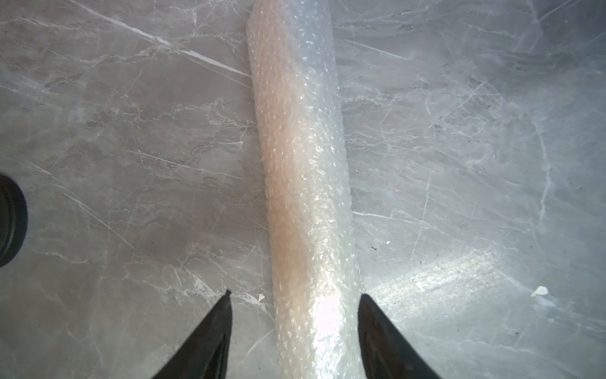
<question>Compute the displacement from the fingertips to the bubble wrap at <304, 184> in the end-effector frame. Answer in cm.</question>
<answer>The arm brings its fingertips to the bubble wrap at <304, 184> by translating the gripper 0.5 cm to the right, 1.8 cm up and 8.1 cm forward.</answer>
